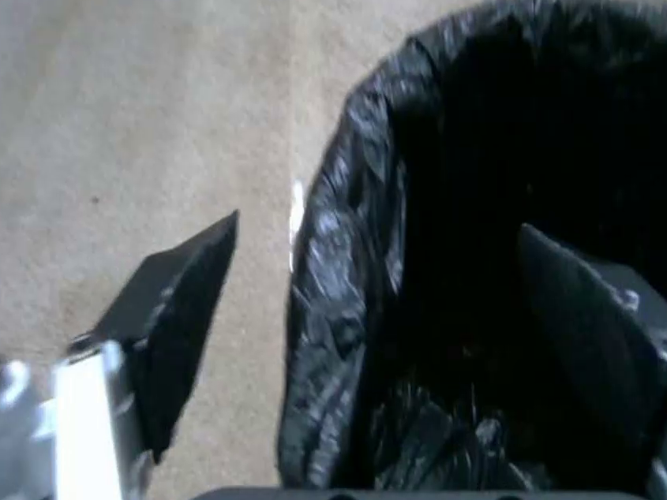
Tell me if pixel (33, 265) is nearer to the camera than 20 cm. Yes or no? No
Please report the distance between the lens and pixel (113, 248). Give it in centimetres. 39.4 cm
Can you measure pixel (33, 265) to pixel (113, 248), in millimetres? 71 mm
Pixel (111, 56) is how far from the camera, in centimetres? 51.3 cm
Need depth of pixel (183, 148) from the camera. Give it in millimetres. 457 mm
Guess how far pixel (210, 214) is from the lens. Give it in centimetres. 42.3 cm
